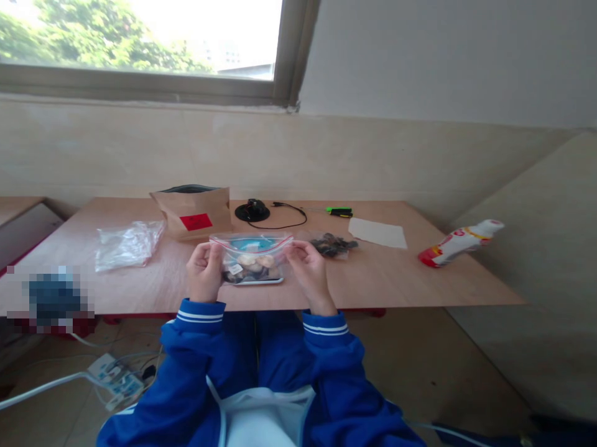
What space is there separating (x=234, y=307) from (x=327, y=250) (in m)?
0.30

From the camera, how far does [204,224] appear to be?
1.594 ft

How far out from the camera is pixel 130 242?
460mm

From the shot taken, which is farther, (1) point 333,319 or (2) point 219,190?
(2) point 219,190

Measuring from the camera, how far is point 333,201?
0.83 metres

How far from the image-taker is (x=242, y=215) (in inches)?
26.33

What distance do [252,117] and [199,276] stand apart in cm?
55.3

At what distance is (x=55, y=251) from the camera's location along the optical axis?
408 mm

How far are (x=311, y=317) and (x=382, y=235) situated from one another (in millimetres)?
490

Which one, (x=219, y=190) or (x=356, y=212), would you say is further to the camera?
(x=356, y=212)

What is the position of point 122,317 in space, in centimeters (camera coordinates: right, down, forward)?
(-78.0, 56.6, 74.9)

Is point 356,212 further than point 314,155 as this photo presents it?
Yes

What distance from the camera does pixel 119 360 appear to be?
633 mm

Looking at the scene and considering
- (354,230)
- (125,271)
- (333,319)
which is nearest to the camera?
(333,319)

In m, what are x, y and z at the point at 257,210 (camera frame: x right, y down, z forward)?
(-0.144, -0.058, 0.676)

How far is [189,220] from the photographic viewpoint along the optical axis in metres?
0.46

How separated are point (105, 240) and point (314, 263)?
1.785 feet

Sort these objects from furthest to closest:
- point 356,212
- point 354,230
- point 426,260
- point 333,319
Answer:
1. point 356,212
2. point 354,230
3. point 426,260
4. point 333,319

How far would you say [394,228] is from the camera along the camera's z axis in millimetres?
753

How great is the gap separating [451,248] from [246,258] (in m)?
0.52

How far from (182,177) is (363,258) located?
66.1cm

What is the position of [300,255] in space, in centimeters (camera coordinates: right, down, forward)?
(0.2, 7.2, 34.1)

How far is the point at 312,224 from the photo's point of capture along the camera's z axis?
69.6 cm
